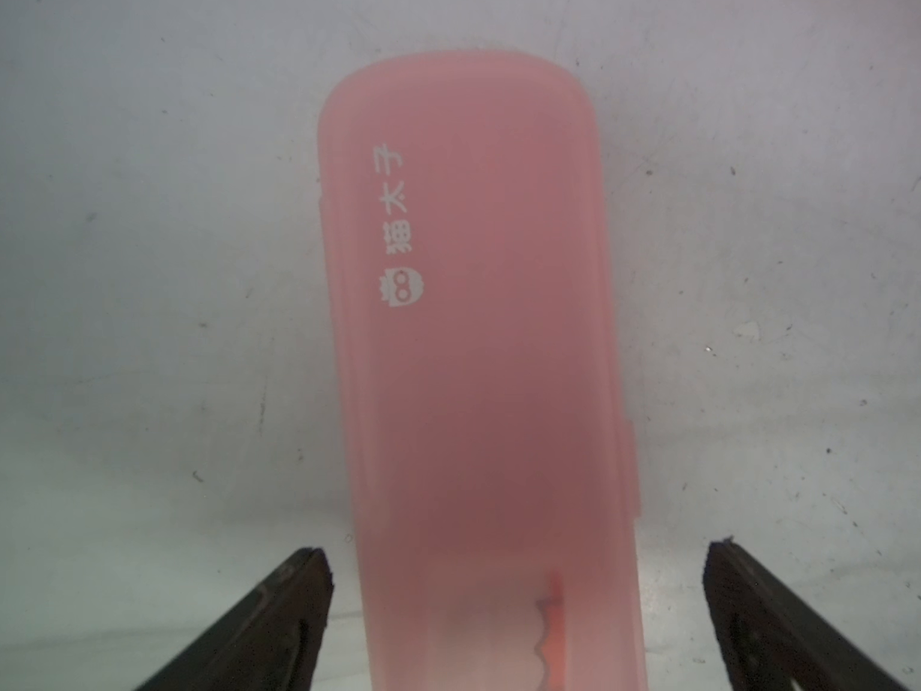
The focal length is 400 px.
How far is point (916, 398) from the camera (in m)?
0.133
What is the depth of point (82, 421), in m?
0.110
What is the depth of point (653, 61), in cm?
12.2
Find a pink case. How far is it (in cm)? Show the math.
Position in the image: (431, 165)
Endpoints: (341, 392), (616, 363)
Apparent size = √((616 − 341)² + (392 − 363)²) = 277 px
Actual size ≈ 8.2 cm
Depth = focal length × actual size / apparent size = 400 × 8.2 / 277 = 11.8 cm
